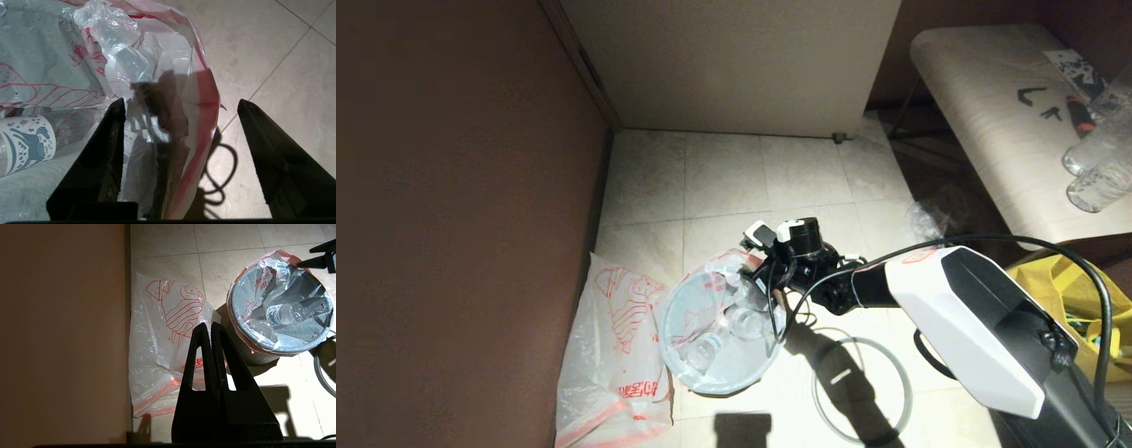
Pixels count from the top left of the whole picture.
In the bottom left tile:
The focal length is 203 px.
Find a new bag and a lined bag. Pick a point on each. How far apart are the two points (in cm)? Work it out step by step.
New bag: pixel (166, 327), depth: about 64.6 cm
Lined bag: pixel (246, 292), depth: about 53.0 cm
Gap in the image plane: about 23.7 cm
Depth gap = 64.6 - 53.0 = 11.6 cm
Total distance = sqrt(gap in the image plane^2 + depth gap^2) = sqrt(23.7^2 + 11.6^2) = 26.4 cm
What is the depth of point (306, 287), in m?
0.528
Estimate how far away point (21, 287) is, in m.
0.206
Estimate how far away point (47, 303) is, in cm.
24.6
